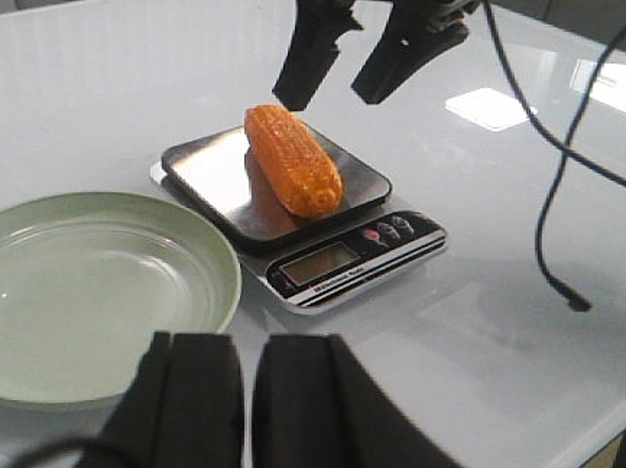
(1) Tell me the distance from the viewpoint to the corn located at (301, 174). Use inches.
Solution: 18.6 inches.
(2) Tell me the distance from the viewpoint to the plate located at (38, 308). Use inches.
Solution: 17.7 inches.
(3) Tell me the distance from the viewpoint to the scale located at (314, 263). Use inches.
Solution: 18.6 inches.
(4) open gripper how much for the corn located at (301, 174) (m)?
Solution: 0.044 metres.
